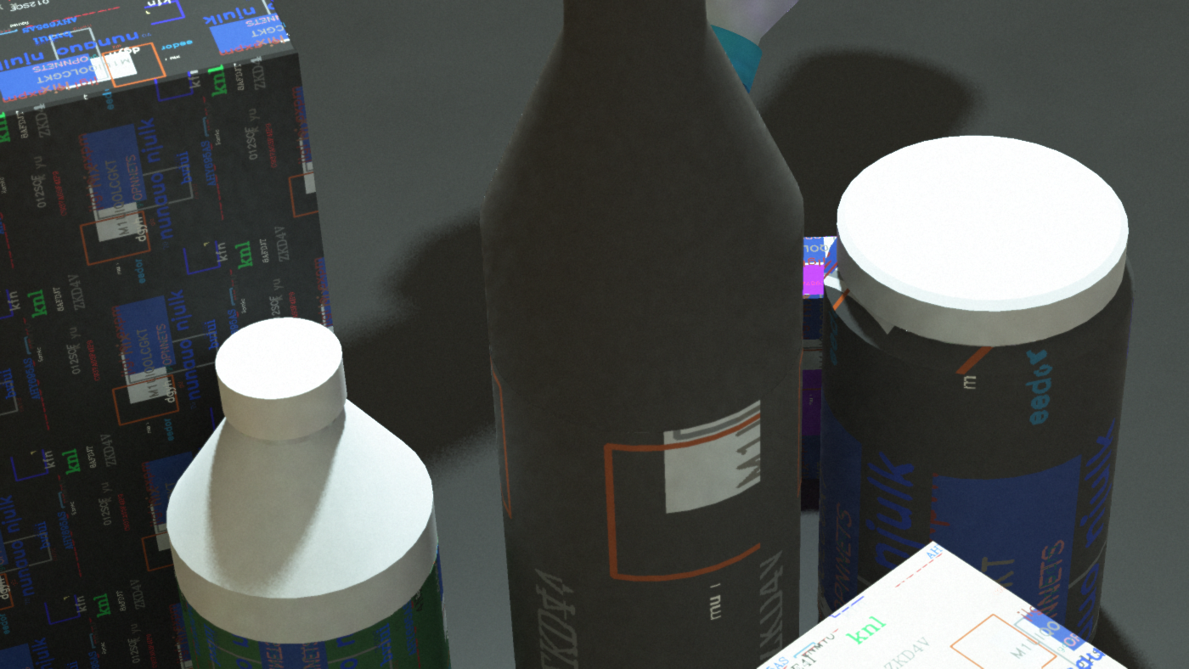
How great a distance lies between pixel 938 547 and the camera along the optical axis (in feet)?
2.112

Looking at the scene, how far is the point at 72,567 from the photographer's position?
28.64 inches

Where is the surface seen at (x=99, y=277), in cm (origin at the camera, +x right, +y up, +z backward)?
(-12.3, 1.4, -67.4)

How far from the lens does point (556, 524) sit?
659 millimetres

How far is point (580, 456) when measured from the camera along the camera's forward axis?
0.640 meters

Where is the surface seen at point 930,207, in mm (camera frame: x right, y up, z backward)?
(86, 33, -701)

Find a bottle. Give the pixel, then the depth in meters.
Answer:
[304,521], 0.650 meters

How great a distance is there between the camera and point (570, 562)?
2.181ft

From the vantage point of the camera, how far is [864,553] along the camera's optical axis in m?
0.736

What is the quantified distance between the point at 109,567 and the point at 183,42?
0.509 feet

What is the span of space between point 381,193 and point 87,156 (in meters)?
0.314

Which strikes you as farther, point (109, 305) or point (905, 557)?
point (905, 557)

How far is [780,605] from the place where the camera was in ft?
2.267

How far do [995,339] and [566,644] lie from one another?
13.2 centimetres

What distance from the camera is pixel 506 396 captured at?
2.133 feet

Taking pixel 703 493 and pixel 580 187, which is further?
pixel 703 493

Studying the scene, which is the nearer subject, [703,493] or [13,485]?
[703,493]

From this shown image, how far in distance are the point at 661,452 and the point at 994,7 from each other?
45.6 cm
